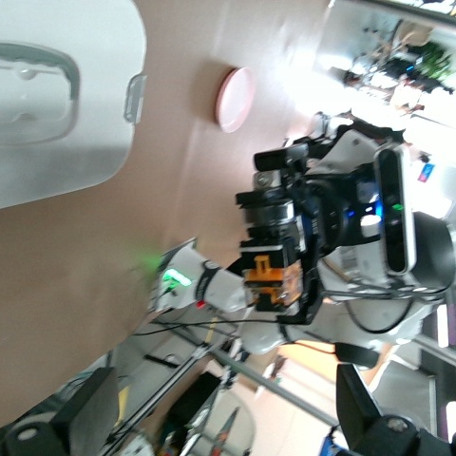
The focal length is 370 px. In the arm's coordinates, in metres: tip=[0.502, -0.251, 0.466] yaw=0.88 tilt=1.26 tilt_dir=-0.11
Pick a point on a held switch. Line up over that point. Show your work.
Held switch: at (271, 274)
Spot straight below the gripper: left of the picture
Error right in the picture ≈ 0.070 m
Error up in the picture ≈ -0.044 m
Picture right, in the arm's axes = (cos(yaw), sin(yaw)) = (cos(0.88), sin(0.88)) = (0.637, 0.771)
Picture up, in the arm's axes = (-sin(yaw), cos(yaw)) = (-0.771, 0.637)
Move = error right * picture right + error up * picture up = 0.070 * (0.637, 0.771) + (-0.044) * (-0.771, 0.637) = (0.079, 0.026) m
Goal = tip + move = (0.502, -0.251) + (0.079, 0.026) = (0.581, -0.225) m
Length of the move = sqrt(0.079^2 + 0.026^2) = 0.083 m
Lined up to begin with (within 0.02 m)? 0.083 >= 0.02, so no
